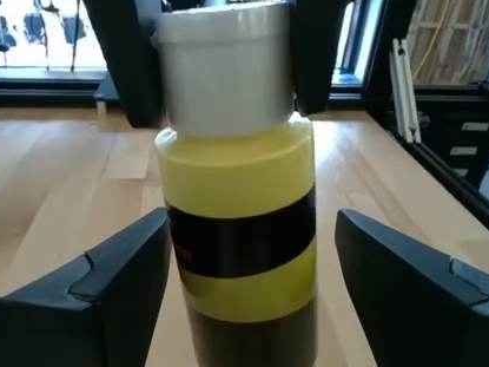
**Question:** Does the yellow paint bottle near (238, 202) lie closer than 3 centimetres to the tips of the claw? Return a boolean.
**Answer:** false

